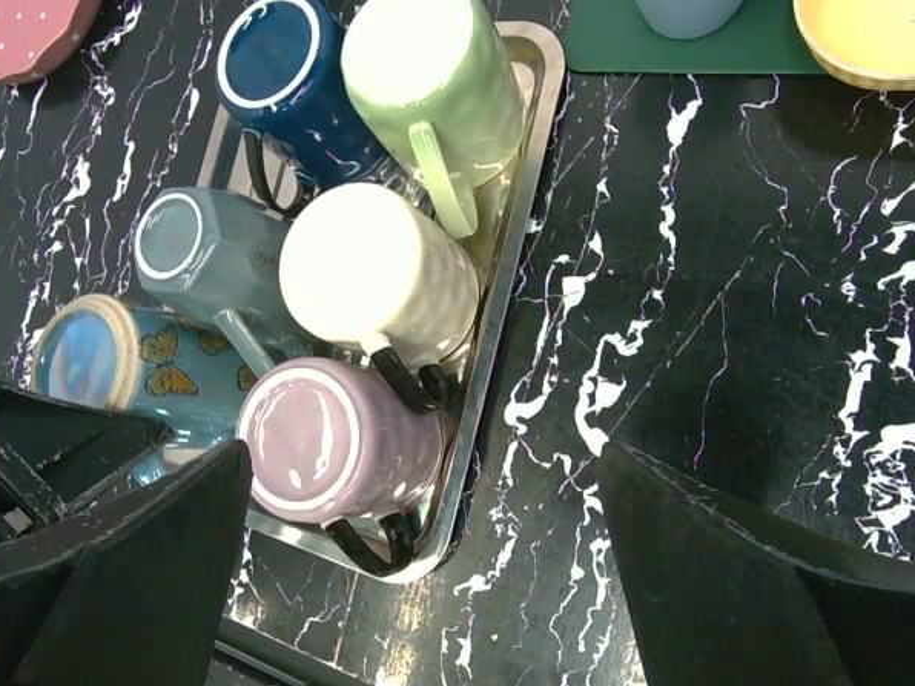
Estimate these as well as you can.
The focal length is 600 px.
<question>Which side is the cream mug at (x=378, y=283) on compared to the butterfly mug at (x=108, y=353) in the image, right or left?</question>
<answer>Right.</answer>
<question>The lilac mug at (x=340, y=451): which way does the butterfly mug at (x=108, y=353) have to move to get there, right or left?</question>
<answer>Right.</answer>
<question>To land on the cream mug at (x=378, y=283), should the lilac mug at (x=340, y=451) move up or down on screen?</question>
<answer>Up.</answer>
